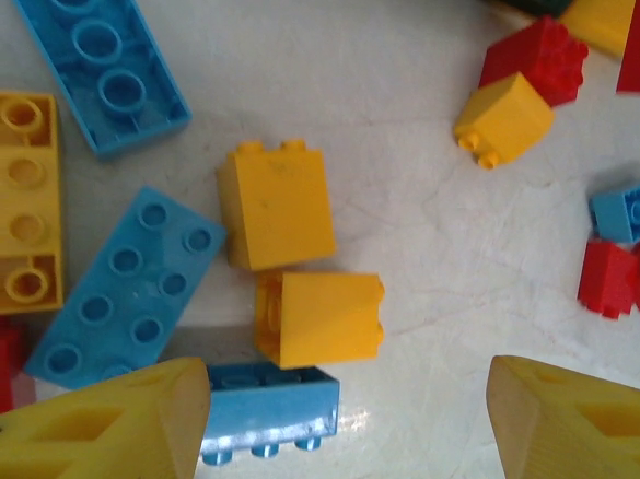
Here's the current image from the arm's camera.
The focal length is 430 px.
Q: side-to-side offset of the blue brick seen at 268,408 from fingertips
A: Left: 2.5 cm
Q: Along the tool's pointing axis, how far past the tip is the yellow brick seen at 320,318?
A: 5.1 cm
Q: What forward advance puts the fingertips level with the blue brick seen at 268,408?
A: 3.0 cm
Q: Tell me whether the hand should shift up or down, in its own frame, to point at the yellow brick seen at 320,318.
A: Down
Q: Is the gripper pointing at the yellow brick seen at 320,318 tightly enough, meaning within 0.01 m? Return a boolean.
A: False
